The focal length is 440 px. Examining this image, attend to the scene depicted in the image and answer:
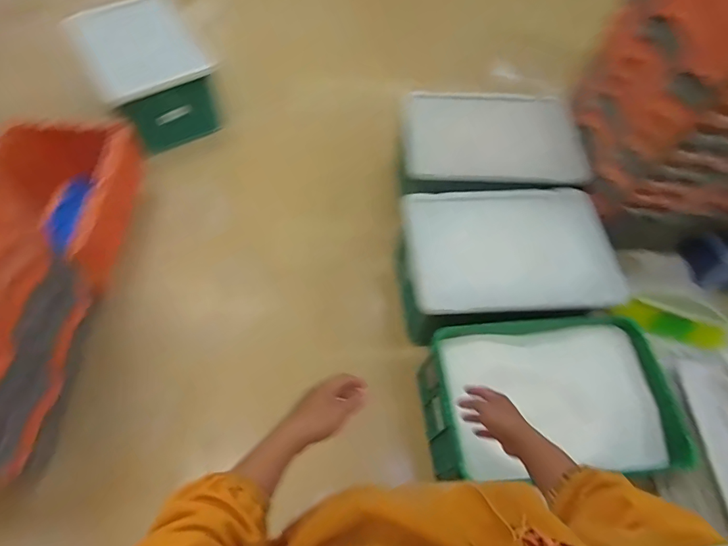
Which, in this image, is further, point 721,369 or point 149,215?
point 149,215

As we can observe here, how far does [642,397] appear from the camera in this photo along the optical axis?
1342 millimetres

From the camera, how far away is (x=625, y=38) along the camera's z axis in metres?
1.505

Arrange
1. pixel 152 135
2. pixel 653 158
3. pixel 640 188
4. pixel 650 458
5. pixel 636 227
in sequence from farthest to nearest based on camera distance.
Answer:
pixel 152 135, pixel 636 227, pixel 640 188, pixel 653 158, pixel 650 458

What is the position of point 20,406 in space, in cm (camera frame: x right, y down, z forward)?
(-85.3, 33.2, 104.2)

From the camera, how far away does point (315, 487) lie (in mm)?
1351

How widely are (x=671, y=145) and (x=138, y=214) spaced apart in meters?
2.033

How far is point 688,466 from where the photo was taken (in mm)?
1269

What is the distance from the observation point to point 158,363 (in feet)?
5.787

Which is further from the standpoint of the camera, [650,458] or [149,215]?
[149,215]

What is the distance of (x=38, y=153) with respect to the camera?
156.0cm

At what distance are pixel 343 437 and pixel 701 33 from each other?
153.2 cm

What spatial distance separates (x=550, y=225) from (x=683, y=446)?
0.755m

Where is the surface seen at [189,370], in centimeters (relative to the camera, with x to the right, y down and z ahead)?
(-74.7, 41.3, 183.5)

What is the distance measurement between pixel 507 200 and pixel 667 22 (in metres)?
0.652

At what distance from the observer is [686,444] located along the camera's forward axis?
1286mm

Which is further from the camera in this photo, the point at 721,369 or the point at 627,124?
the point at 627,124

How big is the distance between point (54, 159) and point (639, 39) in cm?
206.7

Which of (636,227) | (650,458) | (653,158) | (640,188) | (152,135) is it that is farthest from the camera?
(152,135)

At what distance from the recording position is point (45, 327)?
111.3 cm

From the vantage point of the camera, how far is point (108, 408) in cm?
158.2

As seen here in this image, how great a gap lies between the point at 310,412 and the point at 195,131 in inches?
73.90

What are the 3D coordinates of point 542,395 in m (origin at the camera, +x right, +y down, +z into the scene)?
(0.528, 0.366, 1.360)
